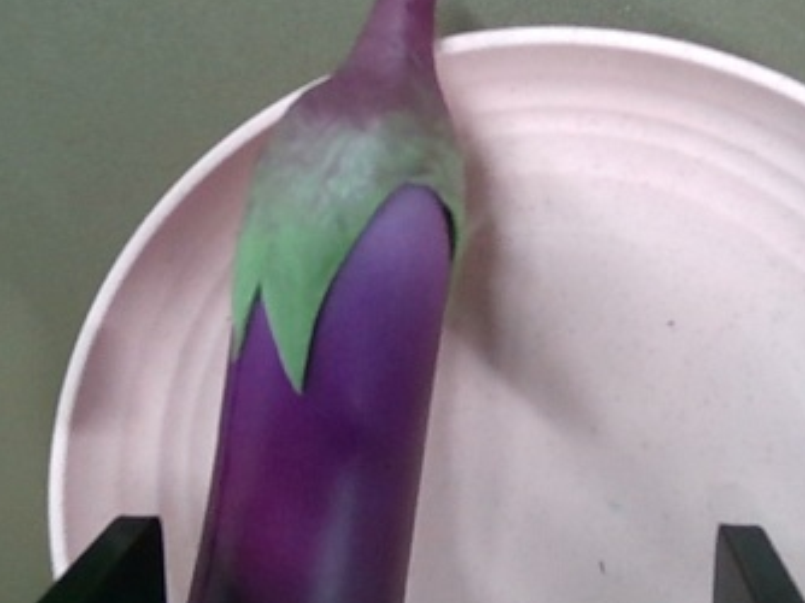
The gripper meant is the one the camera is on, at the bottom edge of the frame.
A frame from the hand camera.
Find the gripper displacement, left-right and up-down in the camera view, that aligns it with the purple eggplant at pixel 350,232.
It needs 12 millimeters left and 63 millimeters up.
Report the depth value at the pink plate at pixel 729,309.
185 millimeters from the camera.
how far is the pink plate at pixel 729,309 off the gripper centerline, left or right?
Roughly 56 millimeters right for the pink plate at pixel 729,309.
What is the depth value of the purple eggplant at pixel 350,232?
Its depth is about 143 millimeters.
